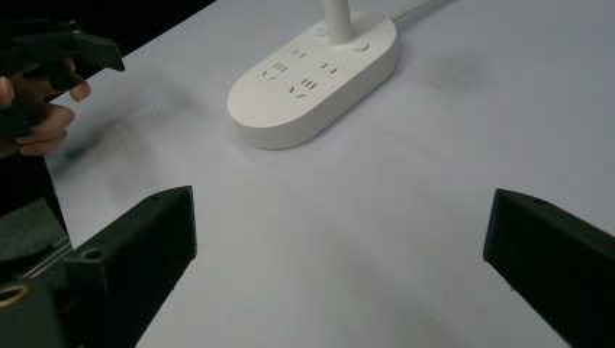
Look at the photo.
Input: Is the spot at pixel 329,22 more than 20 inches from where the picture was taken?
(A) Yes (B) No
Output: (B)
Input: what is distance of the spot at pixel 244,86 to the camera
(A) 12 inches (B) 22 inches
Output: (A)
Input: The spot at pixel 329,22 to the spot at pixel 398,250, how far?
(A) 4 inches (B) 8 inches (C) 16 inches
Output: (B)
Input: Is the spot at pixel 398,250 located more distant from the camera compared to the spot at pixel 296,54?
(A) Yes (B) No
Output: (B)
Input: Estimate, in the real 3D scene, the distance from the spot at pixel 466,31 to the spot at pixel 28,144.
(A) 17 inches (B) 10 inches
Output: (A)
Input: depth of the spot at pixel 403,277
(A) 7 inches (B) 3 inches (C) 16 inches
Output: (A)
